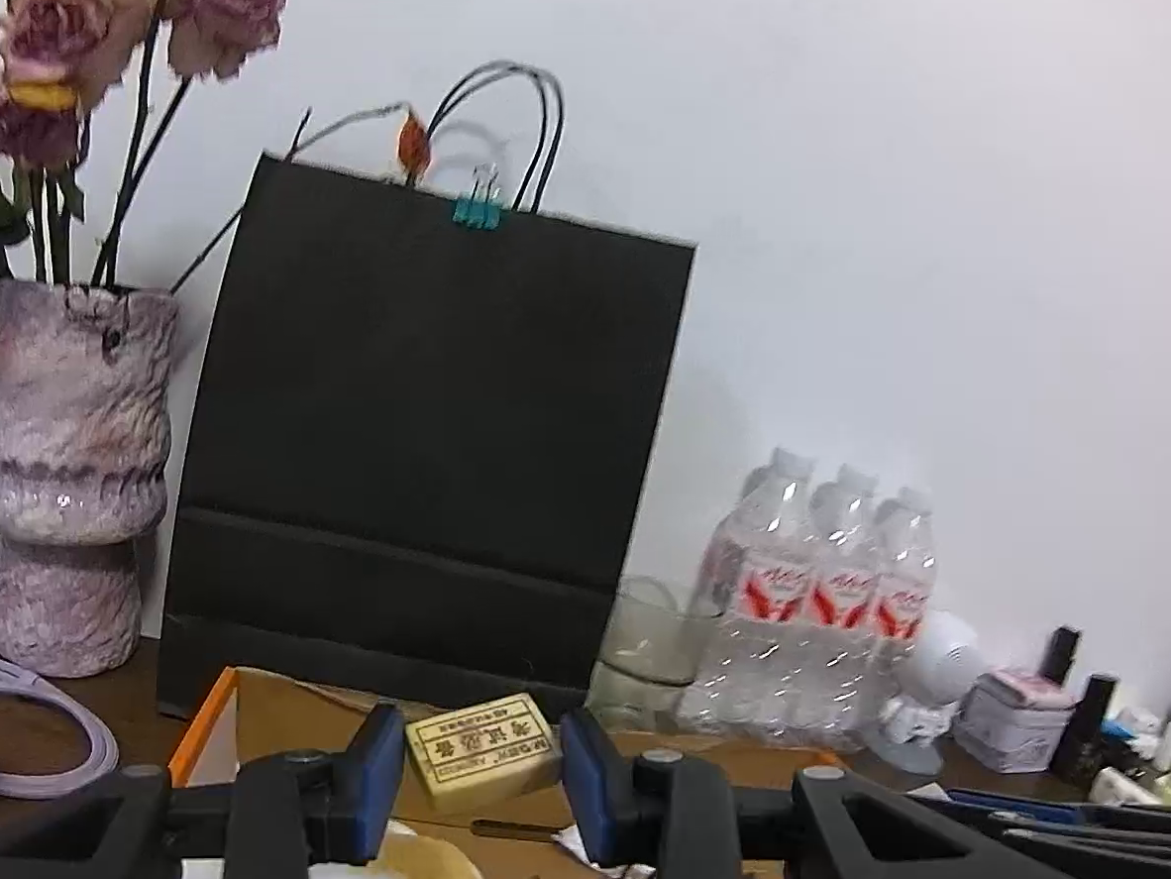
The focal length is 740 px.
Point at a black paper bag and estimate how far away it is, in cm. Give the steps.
Position in the image: (426, 414)
Edges: (191, 428), (632, 520)
Span in the image = √((632 − 191)² + (520 − 428)²) = 450 px
True span ≈ 24.8 cm
Depth = focal length × true span / span in the image = 740 × 24.8 / 450 = 40.8 cm
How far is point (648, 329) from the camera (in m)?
0.382
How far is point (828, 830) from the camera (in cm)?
7.7
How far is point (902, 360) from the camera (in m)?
0.520
